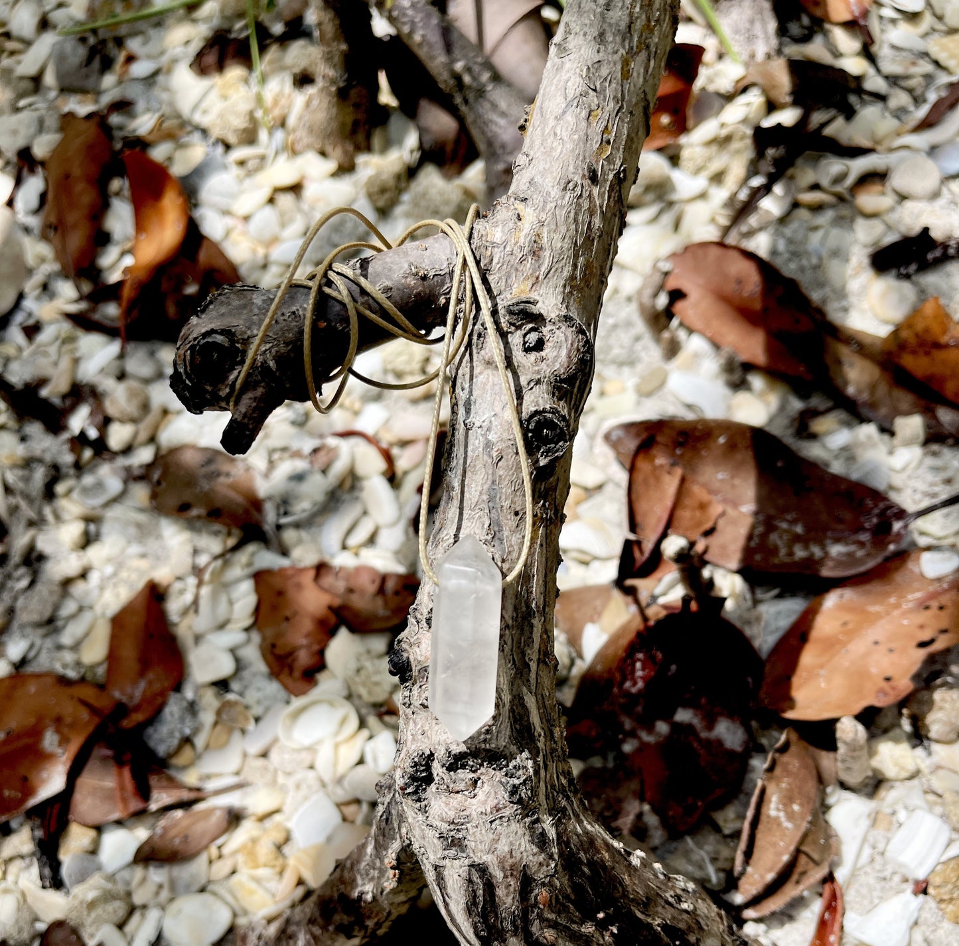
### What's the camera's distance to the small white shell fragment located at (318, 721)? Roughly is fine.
33cm

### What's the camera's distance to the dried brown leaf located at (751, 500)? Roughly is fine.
33cm

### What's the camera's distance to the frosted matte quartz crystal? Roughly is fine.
23cm

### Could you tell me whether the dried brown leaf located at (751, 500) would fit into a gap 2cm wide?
Nope

